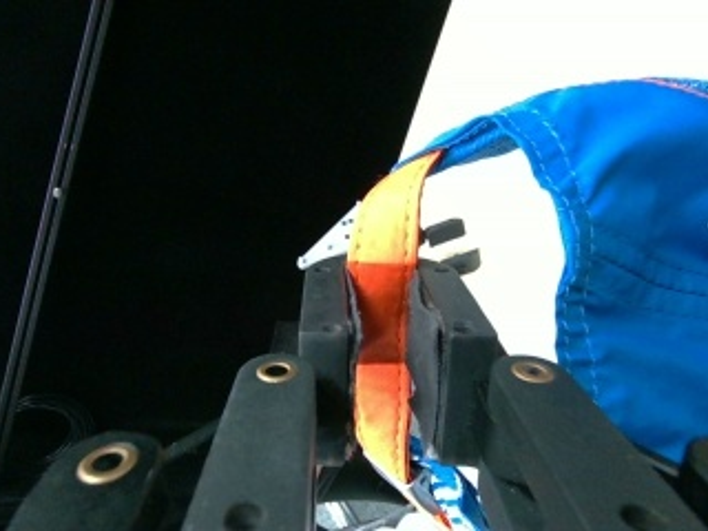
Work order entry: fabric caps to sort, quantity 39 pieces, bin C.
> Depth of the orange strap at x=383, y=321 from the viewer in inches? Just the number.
4.5
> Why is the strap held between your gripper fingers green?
It isn't green; it's orange.
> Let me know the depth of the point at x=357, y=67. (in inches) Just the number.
51.4
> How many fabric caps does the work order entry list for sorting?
39 pieces
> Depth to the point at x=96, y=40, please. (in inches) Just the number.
39.5
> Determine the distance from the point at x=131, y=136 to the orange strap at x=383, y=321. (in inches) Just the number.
46.2
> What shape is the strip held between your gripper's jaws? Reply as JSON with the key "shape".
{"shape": "long narrow band"}
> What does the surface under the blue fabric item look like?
A bright white surface
